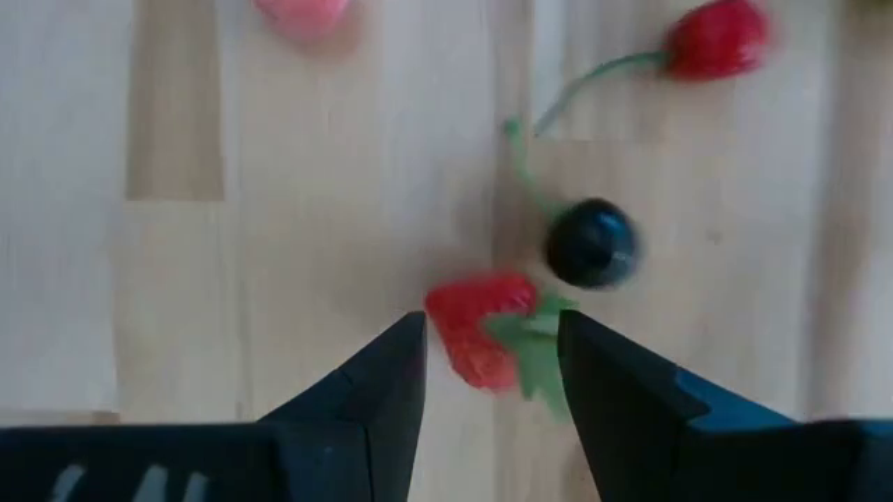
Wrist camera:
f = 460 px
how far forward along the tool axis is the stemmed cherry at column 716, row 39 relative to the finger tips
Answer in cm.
Estimated 2.9cm.
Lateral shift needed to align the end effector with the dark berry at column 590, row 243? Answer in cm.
That's 2.5cm right.
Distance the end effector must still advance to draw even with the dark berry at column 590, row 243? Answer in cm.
Close to 1.5cm.
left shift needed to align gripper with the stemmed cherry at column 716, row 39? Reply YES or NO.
NO
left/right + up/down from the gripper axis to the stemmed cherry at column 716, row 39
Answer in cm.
Shift 5.5cm right and 6.6cm up.
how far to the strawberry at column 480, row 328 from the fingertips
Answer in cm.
0.9cm in a straight line.
